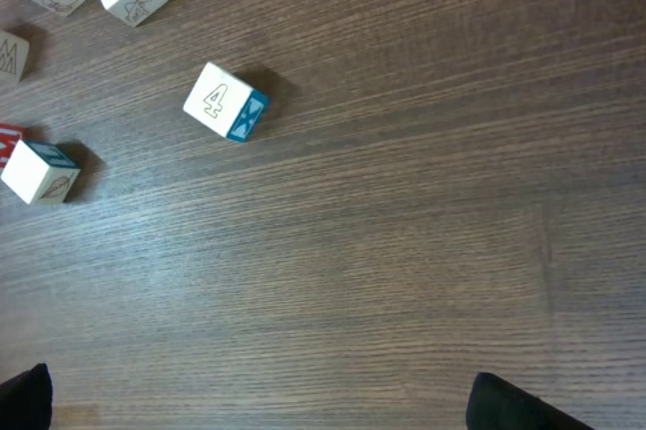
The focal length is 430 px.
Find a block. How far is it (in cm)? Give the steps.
Pixel: (227, 104)
Edges: (195, 85), (256, 123)
Size in pixels = sqrt((256 - 195)^2 + (123 - 85)^2) = 72 px
Actual size ≈ 3.9 cm
Depth = focal length * actual size / size in pixels = 430 * 3.9 / 72 = 23.3 cm
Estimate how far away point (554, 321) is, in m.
0.22
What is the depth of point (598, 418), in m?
0.21
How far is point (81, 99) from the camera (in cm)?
29.1
